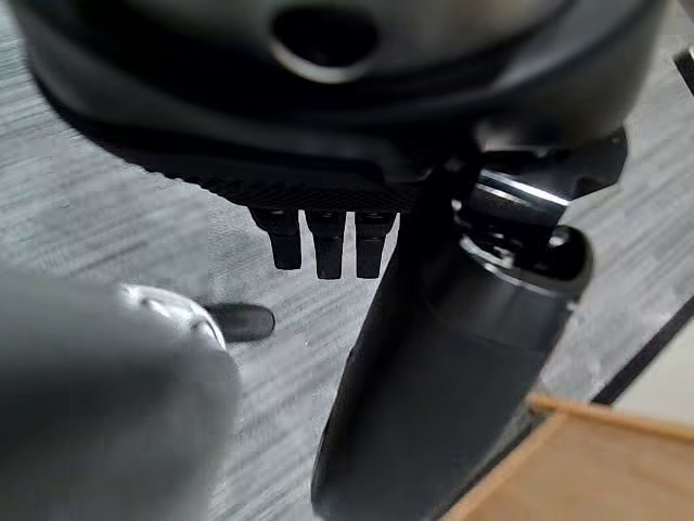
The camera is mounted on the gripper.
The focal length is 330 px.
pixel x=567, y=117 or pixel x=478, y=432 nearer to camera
pixel x=567, y=117

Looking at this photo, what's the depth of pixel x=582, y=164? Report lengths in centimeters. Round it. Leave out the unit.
6

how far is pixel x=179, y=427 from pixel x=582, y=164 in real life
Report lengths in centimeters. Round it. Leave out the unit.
16

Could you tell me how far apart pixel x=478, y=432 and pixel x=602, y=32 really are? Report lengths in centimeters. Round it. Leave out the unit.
8

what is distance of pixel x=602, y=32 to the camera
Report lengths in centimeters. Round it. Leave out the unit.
5

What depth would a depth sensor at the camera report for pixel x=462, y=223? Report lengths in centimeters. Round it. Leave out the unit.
7

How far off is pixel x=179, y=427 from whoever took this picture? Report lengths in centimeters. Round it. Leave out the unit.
14

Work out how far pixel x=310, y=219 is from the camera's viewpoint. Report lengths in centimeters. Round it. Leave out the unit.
15

